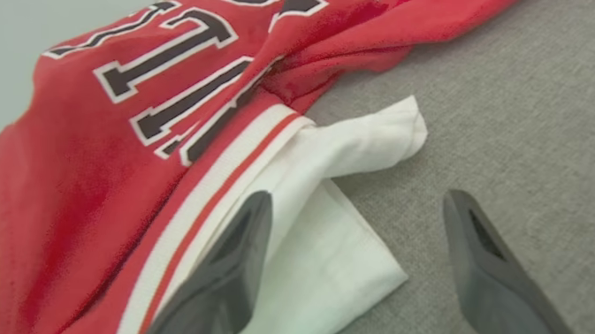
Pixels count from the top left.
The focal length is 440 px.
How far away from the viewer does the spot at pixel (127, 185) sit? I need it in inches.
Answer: 6.6 inches
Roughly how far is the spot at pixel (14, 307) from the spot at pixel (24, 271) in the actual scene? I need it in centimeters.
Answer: 1.1 centimeters
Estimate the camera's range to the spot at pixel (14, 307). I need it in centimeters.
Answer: 14.4 centimeters
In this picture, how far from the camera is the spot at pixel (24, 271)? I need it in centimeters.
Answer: 14.6 centimeters
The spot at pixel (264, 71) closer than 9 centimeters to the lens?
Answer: no
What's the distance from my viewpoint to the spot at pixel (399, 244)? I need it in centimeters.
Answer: 13.7 centimeters
